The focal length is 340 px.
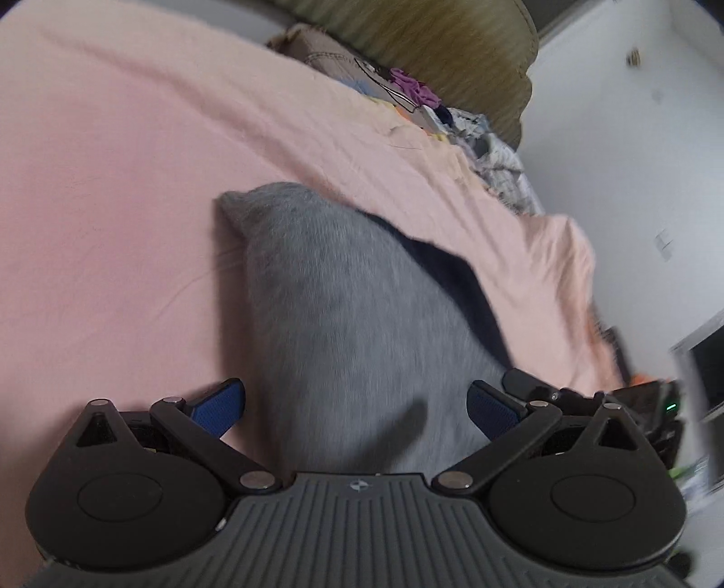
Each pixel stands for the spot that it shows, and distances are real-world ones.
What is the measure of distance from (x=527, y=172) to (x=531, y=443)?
2.630m

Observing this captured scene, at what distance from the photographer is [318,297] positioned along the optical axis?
0.430 ft

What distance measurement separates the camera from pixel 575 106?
1798mm

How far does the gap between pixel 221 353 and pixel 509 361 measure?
20.4 centimetres

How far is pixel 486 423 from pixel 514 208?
1.472m

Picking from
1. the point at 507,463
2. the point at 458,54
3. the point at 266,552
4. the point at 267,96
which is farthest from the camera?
the point at 458,54

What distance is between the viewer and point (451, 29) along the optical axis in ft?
3.726

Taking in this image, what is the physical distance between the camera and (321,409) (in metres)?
0.114

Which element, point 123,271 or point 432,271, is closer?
point 123,271

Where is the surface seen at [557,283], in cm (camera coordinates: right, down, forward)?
(46.6, -4.5, 68.6)

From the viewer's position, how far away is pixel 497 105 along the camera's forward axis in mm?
1662

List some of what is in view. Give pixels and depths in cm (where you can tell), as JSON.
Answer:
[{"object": "small grey knit garment", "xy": [343, 326], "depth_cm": 13.0}, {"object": "white wall", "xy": [634, 158]}, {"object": "pink bedsheet", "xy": [113, 217], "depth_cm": 13.2}, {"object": "olive headboard", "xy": [444, 40], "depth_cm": 119.5}, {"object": "dark navy band", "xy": [452, 281]}]

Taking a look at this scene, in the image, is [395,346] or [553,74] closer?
[395,346]

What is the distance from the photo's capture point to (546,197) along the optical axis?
2086 millimetres

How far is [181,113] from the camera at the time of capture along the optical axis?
217 millimetres

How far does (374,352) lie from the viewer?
0.440 feet

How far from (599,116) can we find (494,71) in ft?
3.585

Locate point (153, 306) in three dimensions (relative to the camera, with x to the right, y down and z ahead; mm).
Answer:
(-90, 2, 127)
